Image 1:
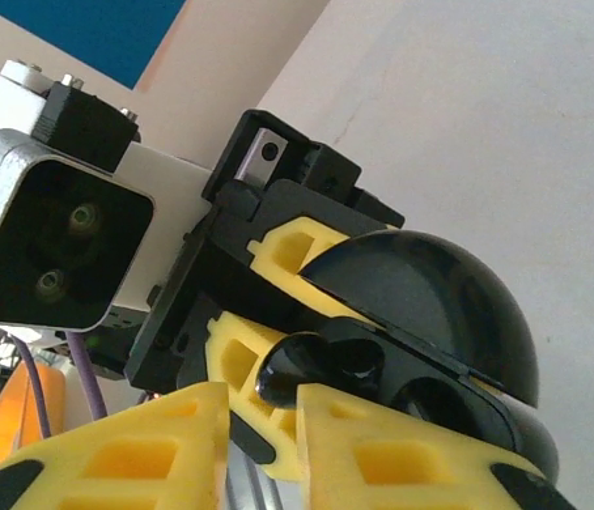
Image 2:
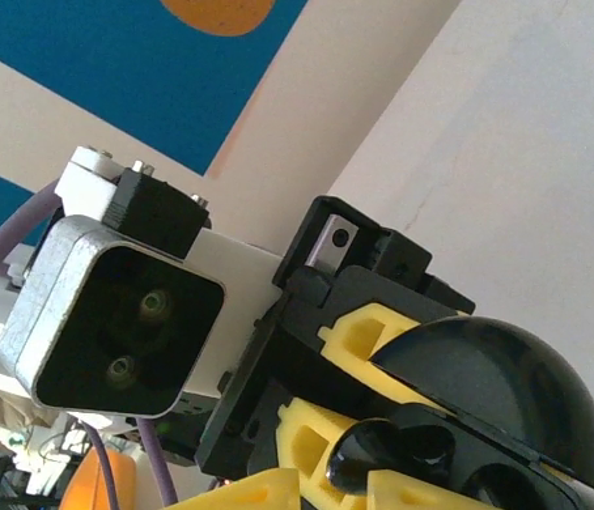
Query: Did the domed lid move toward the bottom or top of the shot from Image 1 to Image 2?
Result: bottom
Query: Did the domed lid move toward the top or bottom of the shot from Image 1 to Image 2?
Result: bottom
